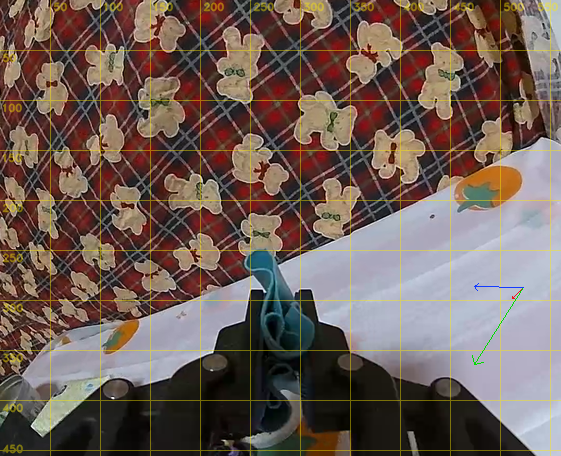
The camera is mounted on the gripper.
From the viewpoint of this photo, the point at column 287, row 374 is 3.7 in away.
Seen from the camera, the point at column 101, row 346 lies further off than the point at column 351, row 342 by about 9.9 in.
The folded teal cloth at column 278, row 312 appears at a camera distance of 3.6 in.
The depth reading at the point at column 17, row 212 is 16.7 in.
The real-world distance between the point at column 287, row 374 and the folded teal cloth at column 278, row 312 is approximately 0.8 in.
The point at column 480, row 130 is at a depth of 12.9 in.
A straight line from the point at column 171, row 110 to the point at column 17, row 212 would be 14.4 in long.
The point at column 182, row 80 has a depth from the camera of 12.6 in.
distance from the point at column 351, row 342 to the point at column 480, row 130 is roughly 11.6 in
